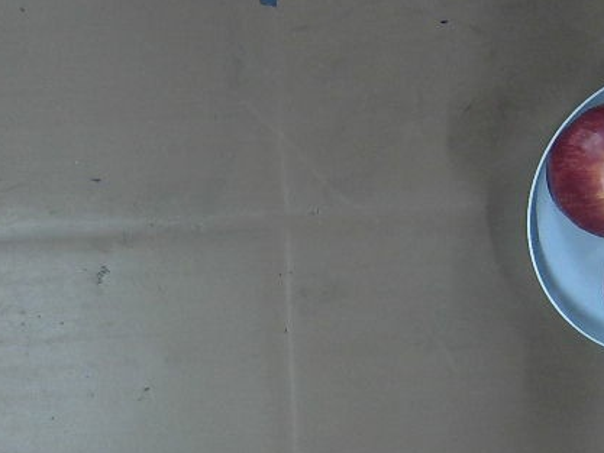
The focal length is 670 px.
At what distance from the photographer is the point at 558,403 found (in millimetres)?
454

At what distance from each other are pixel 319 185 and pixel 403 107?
7.1 cm

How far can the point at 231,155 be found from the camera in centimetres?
42.4

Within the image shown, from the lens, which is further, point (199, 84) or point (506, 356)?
point (506, 356)

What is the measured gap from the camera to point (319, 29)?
0.42m

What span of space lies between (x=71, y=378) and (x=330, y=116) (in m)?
0.24

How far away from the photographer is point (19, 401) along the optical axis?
42.7 centimetres

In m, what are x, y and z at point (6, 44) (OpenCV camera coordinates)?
(-0.181, -0.112, 0.409)

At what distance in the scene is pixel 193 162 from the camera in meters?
0.42

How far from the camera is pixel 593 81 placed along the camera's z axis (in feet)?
1.43

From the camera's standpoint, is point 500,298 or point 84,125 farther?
point 500,298

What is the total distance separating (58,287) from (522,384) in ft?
1.02

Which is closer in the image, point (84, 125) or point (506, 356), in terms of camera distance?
point (84, 125)

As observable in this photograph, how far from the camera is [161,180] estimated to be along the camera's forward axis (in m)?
0.42

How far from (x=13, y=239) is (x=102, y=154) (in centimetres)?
7.9

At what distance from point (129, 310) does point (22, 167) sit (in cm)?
11.2

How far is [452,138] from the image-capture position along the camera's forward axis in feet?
1.42

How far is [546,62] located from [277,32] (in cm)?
16.8

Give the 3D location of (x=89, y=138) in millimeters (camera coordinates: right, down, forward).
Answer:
(-133, -55, 417)

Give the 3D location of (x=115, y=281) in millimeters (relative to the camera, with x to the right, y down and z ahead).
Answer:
(-120, 35, 426)

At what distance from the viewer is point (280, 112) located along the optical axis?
42.4 cm
